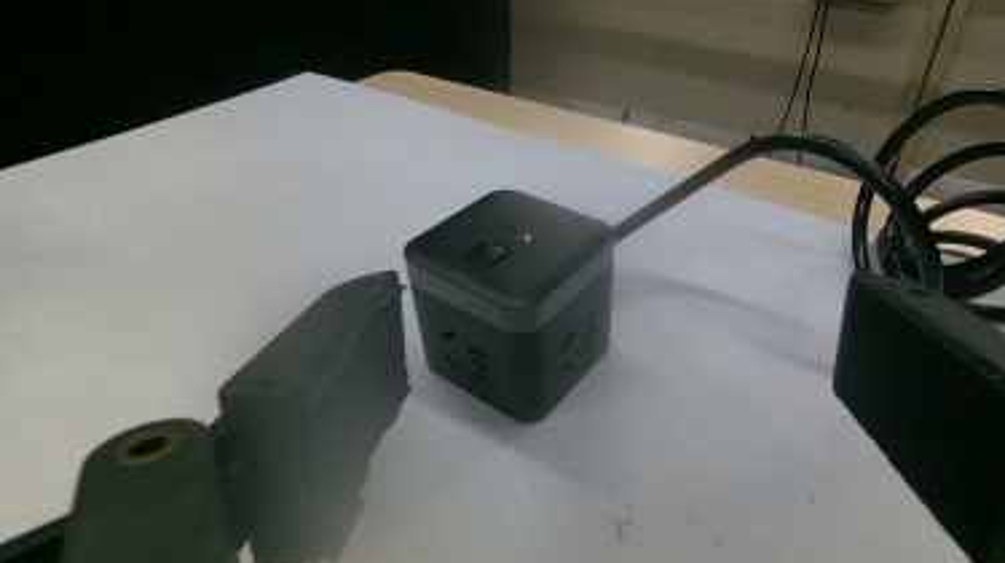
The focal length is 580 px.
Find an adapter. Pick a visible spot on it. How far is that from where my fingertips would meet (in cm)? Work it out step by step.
Where the fingertips would meet: at (613, 301), depth: about 11.2 cm
Adapter: at (510, 264), depth: about 19.8 cm
Forward = object depth - fingertip depth = 19.8 - 11.2 = 8.6 cm
Right of the fingertips: about -2.8 cm
Down from the fingertips: about -0.8 cm
Total distance = sqrt(forward^2 + right^2 + down^2) = sqrt(8.6^2 + (-2.8)^2 + (-0.8)^2) = 9.1 cm
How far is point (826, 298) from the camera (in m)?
0.273
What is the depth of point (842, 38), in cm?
125.8
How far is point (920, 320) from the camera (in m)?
0.080
